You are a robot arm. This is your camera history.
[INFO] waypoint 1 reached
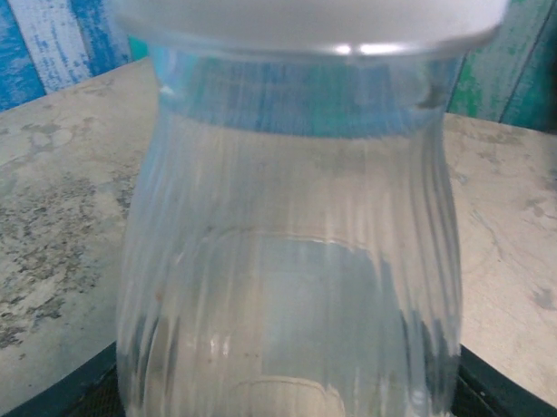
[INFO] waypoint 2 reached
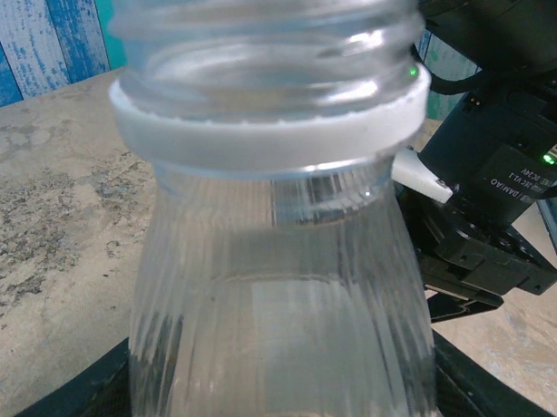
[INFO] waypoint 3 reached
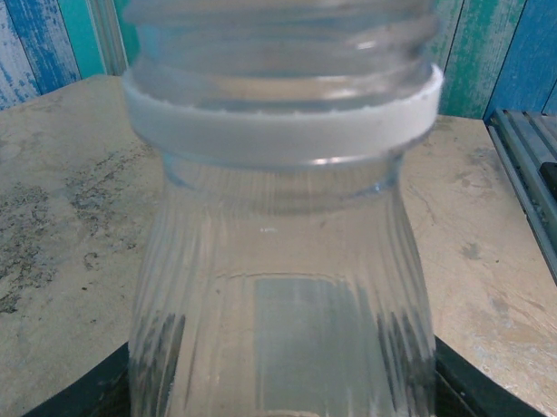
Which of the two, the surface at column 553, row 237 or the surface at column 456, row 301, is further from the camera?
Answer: The surface at column 553, row 237.
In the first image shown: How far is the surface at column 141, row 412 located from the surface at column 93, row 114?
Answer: 489 mm.
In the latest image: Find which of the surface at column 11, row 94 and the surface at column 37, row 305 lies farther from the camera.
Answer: The surface at column 11, row 94.
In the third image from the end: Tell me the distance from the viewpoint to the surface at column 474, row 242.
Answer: 307 mm.
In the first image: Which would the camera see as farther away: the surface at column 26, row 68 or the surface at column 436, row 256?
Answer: The surface at column 26, row 68.
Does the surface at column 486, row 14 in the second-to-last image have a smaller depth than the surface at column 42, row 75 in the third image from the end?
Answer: Yes.
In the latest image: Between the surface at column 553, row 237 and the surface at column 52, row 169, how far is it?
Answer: 522 mm.
